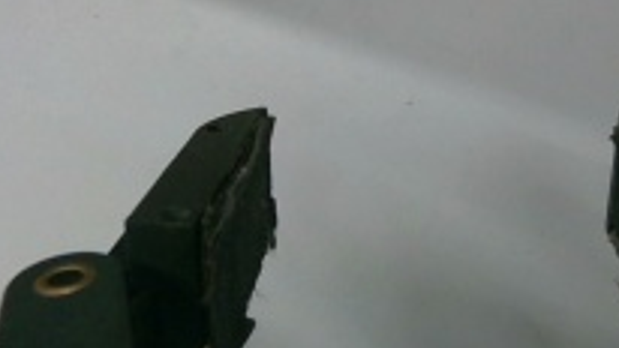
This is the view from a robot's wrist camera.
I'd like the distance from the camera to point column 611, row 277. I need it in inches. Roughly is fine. 5 in
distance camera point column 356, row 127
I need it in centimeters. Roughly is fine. 15 cm
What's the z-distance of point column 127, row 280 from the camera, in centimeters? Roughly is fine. 7 cm
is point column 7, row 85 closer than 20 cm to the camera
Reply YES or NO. YES
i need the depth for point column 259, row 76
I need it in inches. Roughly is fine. 6 in
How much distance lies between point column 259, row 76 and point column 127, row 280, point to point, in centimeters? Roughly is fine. 10 cm
